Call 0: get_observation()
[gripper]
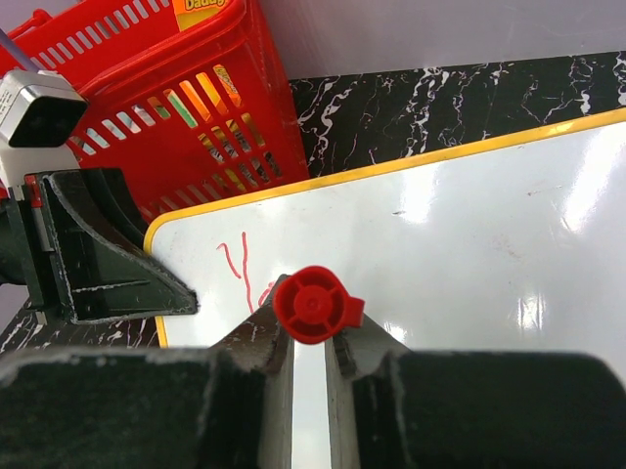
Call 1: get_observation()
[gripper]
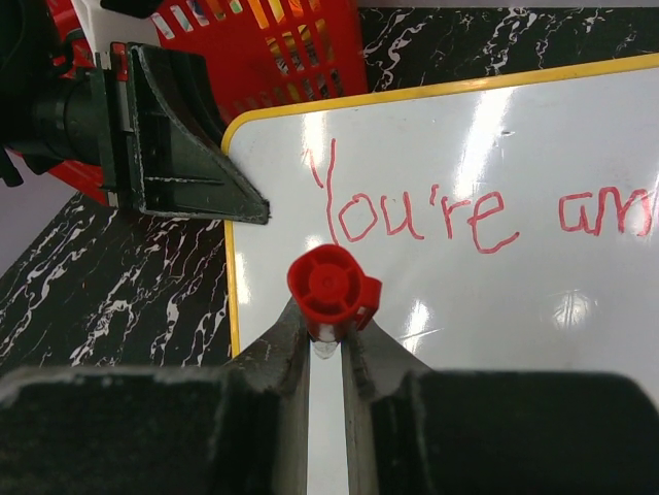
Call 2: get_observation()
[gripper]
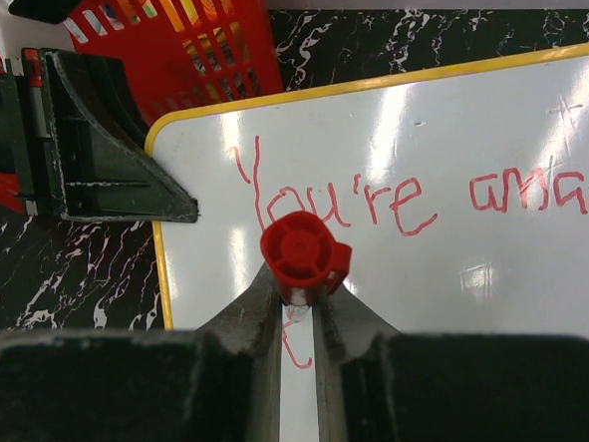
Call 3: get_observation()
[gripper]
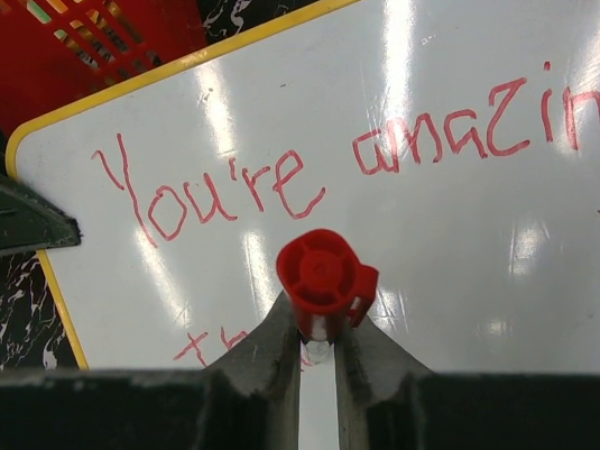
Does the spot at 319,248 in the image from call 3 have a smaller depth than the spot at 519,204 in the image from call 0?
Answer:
Yes
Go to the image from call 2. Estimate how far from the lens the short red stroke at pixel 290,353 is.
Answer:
0.243 metres
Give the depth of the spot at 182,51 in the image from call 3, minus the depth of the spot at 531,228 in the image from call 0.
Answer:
0.208 metres
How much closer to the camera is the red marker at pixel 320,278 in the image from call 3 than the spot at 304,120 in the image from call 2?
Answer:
0.156 metres
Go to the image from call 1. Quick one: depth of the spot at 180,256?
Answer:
0.472 metres
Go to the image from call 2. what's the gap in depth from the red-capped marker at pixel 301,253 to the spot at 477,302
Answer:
0.142 metres
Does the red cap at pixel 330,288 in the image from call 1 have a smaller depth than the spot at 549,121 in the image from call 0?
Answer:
Yes
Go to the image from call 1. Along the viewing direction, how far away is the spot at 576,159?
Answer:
0.190 metres
